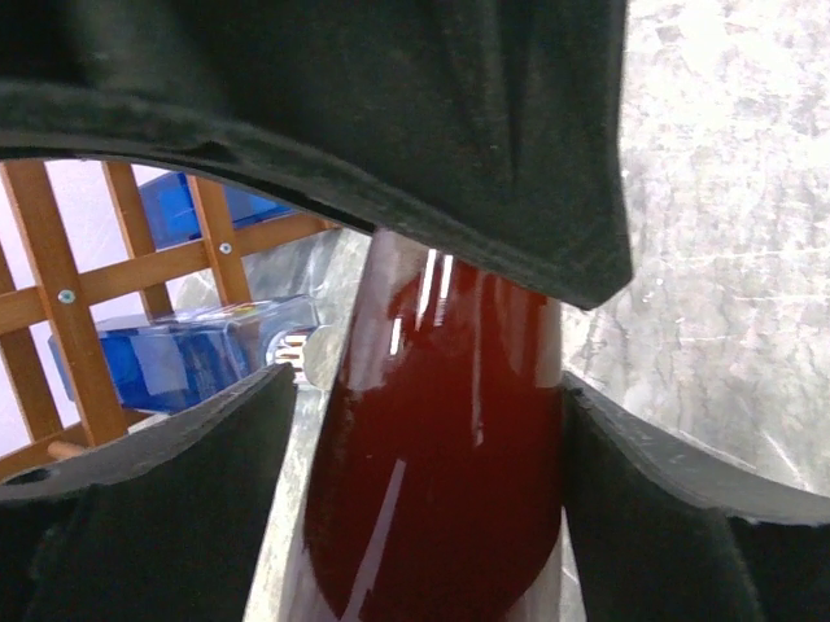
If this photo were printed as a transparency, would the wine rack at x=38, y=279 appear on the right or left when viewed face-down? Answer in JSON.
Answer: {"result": "right"}
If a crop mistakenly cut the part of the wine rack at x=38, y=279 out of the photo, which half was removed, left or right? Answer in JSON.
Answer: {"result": "left"}
